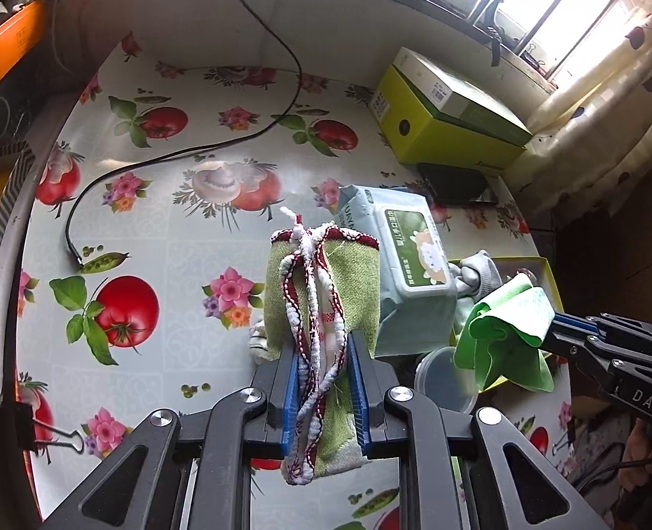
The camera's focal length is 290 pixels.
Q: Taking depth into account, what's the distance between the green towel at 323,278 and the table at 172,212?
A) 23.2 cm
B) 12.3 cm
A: A) 23.2 cm
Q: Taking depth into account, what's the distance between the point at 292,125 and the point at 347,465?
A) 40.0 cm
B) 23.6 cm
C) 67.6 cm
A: A) 40.0 cm
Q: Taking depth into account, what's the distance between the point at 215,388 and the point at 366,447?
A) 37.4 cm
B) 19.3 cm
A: B) 19.3 cm
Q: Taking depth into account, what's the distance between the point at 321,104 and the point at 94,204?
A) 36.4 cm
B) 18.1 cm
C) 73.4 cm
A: A) 36.4 cm
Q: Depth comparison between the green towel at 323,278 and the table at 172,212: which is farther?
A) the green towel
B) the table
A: B) the table
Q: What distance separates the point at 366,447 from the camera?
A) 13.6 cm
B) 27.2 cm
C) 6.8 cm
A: C) 6.8 cm
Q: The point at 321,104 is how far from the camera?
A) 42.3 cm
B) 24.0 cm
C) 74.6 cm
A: A) 42.3 cm
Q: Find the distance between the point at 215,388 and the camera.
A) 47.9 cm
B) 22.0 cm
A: B) 22.0 cm
